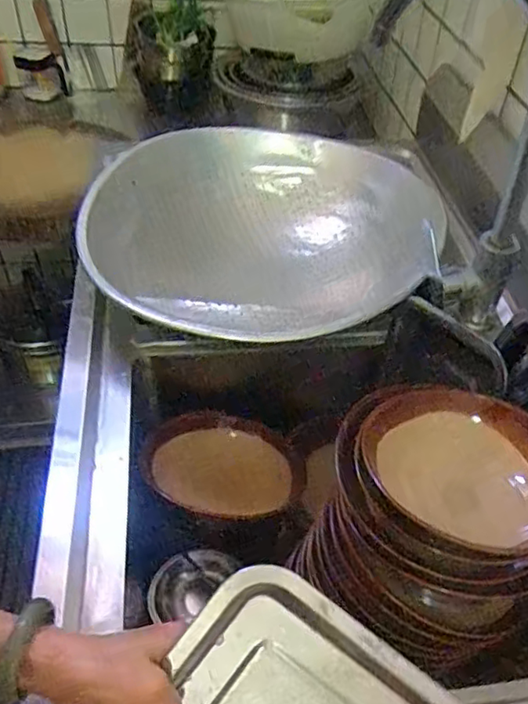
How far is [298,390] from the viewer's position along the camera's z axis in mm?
769

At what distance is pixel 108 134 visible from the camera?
52.34 inches

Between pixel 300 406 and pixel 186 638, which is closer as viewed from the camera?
pixel 186 638

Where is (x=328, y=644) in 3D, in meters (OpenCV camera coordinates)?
(0.045, 0.204, 0.402)

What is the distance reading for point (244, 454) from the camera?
0.72m

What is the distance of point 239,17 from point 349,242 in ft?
2.00

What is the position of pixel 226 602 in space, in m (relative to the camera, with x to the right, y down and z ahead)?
(-0.025, 0.166, 0.387)

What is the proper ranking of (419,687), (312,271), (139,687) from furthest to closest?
(312,271), (419,687), (139,687)

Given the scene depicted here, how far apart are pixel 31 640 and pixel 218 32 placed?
1.38m

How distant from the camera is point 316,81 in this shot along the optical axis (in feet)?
4.39

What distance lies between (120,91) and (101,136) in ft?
0.97

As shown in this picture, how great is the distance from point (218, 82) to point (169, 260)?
609 millimetres

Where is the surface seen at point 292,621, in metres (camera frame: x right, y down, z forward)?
(0.020, 0.187, 0.402)

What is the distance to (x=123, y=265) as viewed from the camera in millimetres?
1002

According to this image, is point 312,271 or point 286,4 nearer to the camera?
point 312,271

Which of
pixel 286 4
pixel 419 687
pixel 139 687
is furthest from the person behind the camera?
pixel 286 4

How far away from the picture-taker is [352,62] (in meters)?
1.32

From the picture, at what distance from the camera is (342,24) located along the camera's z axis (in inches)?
49.03

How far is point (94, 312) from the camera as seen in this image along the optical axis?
29.12 inches

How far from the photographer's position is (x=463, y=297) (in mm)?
733

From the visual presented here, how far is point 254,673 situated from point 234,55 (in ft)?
4.35

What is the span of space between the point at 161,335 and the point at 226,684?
41.9 cm

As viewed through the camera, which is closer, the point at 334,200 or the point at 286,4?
the point at 334,200
